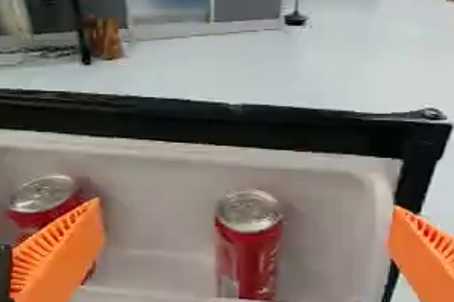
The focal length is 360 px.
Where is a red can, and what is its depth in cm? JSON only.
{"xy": [249, 254], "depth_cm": 29.1}
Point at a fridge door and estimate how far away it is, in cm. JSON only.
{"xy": [204, 119], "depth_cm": 30.0}
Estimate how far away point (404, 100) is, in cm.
254.4
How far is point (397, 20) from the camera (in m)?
5.21
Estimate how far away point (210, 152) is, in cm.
30.5
